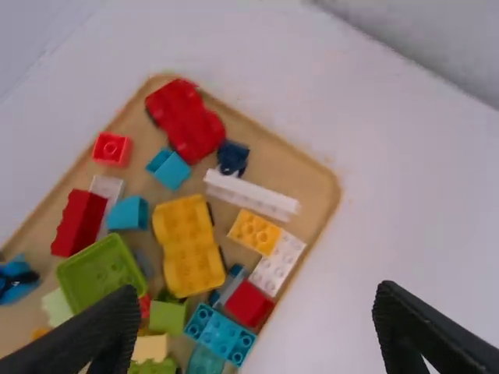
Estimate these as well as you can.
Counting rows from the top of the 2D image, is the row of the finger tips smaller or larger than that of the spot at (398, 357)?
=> The row number is smaller for the finger tips.
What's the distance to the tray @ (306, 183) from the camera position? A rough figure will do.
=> I'd say 352 mm.
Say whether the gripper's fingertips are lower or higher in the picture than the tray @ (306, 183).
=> The gripper's fingertips are lower in the picture.
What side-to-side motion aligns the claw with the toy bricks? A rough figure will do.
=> Looks like 71 mm left.
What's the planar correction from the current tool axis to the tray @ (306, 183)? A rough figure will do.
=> It's 57 mm right and 76 mm down.
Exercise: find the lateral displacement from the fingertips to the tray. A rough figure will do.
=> It's 57 mm right.
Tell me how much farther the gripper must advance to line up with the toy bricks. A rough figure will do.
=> 185 mm in the pointing direction.
